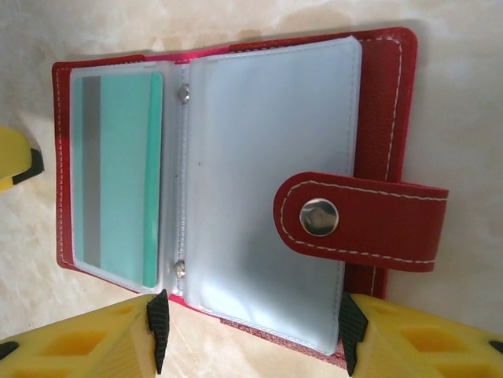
| delta to the teal credit card at pixel (118,173) (gripper frame) | left by 0.057 metres, up by 0.022 metres, forward by 0.053 metres |
| horizontal and vertical fingertip correction for the metal snap at pixel (319,217) | right by 0.018 metres, up by 0.028 metres |
| the metal snap at pixel (319,217) approach depth from fingertips | 0.007 metres |
